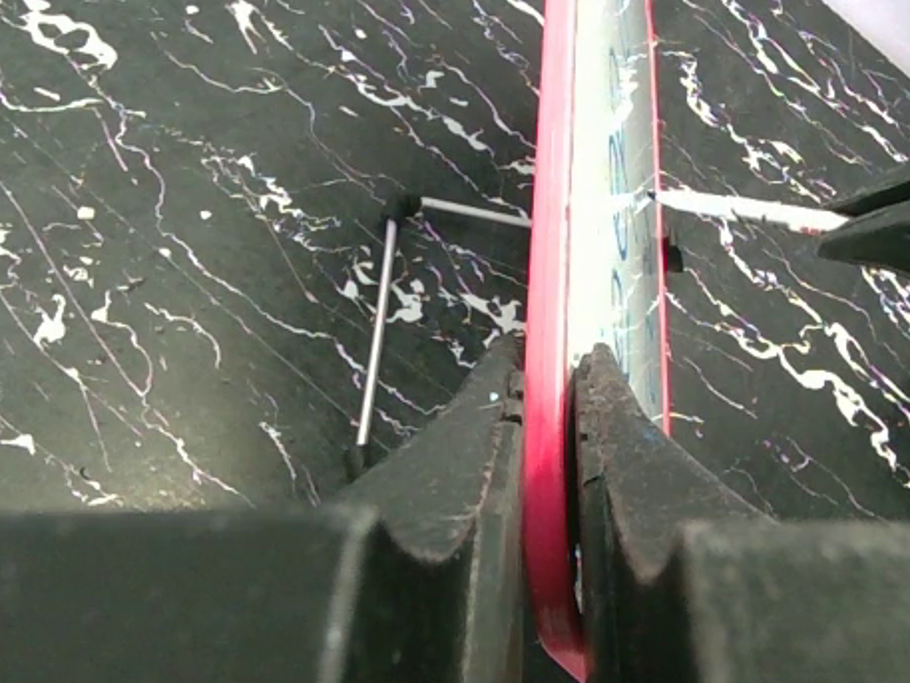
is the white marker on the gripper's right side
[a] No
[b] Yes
[b]
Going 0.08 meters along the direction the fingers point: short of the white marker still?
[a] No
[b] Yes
[b]
